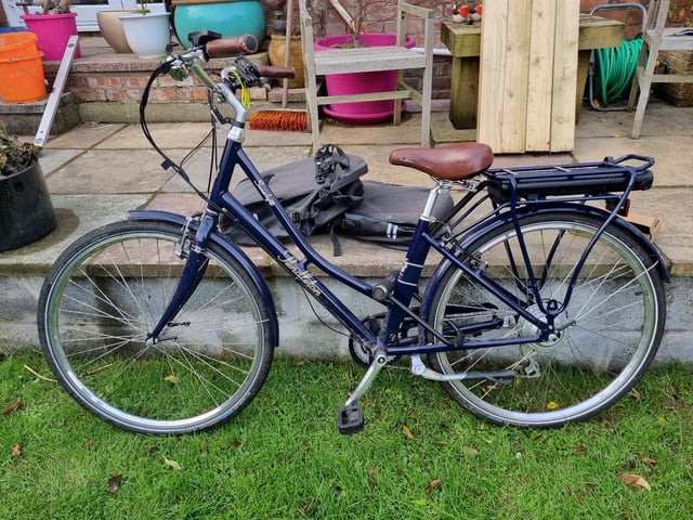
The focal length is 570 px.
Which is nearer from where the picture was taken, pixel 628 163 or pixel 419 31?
pixel 628 163

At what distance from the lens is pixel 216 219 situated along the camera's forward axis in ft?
5.79

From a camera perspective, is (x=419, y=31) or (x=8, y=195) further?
(x=419, y=31)

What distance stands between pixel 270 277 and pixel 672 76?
2.62 m

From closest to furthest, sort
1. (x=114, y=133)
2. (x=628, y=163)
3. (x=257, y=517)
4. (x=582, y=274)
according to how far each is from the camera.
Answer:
(x=257, y=517), (x=582, y=274), (x=628, y=163), (x=114, y=133)

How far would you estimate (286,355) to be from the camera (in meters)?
2.33

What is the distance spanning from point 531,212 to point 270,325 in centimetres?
89

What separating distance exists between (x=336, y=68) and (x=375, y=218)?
1.26 meters

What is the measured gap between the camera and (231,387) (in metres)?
2.22

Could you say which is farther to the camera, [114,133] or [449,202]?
[114,133]

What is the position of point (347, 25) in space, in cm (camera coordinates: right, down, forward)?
(0, -169, 411)

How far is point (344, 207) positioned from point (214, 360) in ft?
2.60

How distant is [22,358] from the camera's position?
2383mm

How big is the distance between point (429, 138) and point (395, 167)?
437mm

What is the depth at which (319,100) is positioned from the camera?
10.6ft

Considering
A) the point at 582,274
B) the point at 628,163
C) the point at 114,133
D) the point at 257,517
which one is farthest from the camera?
the point at 114,133

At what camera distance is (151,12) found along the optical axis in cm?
411

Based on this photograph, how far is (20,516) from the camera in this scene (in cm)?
174

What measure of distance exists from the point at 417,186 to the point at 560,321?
3.18ft

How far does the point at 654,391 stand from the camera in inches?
82.9

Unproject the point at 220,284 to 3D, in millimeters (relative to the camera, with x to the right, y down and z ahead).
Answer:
(-490, 95, 2211)

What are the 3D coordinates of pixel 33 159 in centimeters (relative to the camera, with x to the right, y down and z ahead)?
(-125, -40, 227)

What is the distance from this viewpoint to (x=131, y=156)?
3.36m
